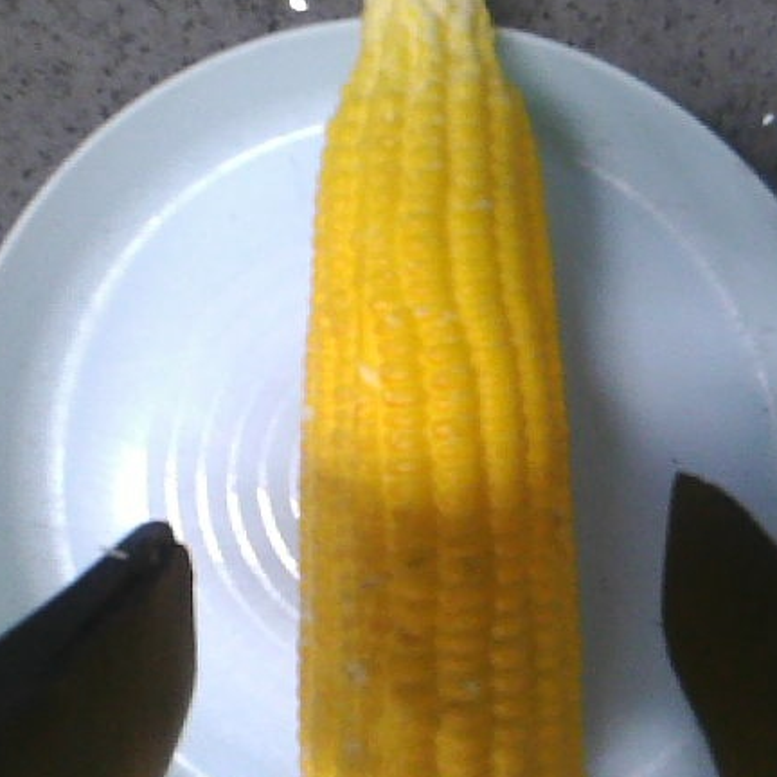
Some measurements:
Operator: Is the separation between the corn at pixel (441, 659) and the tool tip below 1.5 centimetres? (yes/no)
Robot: No.
